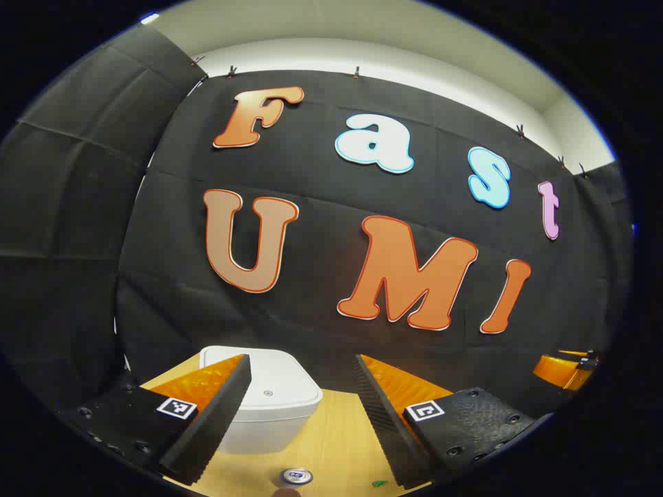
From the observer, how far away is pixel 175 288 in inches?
25.65

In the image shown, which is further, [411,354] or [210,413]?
[411,354]

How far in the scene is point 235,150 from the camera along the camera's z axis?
640 mm

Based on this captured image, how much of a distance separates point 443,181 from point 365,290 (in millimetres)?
458

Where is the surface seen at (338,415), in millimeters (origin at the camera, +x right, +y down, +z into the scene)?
(49, 632, 543)

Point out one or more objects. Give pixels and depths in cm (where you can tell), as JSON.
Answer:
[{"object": "white bin", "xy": [275, 400], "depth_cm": 29.8}, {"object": "desk", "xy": [337, 442]}]

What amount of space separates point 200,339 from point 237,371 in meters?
0.798

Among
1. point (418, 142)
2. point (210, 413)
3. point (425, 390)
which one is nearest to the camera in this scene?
point (210, 413)

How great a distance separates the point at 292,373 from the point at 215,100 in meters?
1.116

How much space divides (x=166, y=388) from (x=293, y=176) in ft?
2.131

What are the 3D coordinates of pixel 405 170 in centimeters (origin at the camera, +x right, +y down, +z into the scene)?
(23.5, -27.6, 62.7)

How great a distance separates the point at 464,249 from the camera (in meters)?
0.606

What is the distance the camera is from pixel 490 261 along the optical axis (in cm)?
61.2

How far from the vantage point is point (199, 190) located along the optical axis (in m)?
0.649

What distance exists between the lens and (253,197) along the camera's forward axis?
0.633 metres

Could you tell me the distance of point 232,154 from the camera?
64.0 cm

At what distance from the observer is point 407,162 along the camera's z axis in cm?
62.6

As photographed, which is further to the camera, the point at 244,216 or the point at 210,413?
the point at 244,216
